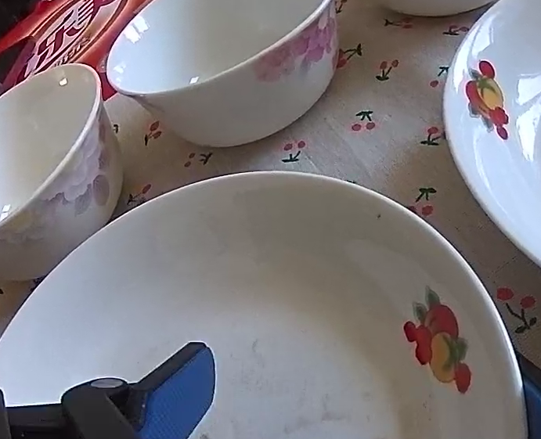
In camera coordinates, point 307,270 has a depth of 6.7 inches.
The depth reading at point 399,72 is 9.8 inches.
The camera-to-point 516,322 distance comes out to 6.4 inches.
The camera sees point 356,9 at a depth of 11.4 inches.
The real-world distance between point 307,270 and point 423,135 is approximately 3.4 inches.
